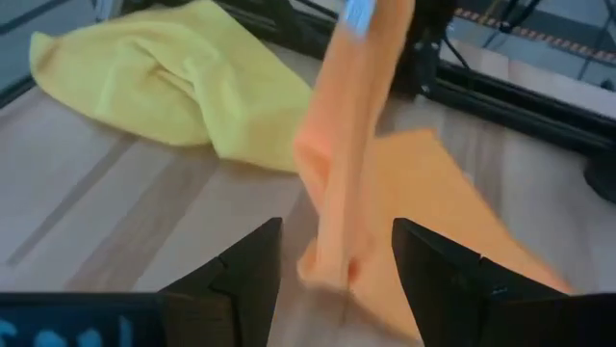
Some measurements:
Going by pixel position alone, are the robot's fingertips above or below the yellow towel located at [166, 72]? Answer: Below.
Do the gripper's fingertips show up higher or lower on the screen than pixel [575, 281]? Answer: Higher.
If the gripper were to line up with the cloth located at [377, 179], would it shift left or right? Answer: Right.
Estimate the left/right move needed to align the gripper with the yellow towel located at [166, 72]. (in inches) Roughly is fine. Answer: 7in to the left.
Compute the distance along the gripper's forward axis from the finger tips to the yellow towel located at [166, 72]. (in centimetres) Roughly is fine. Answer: Approximately 29cm.
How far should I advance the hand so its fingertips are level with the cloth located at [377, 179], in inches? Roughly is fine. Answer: Approximately 8in.
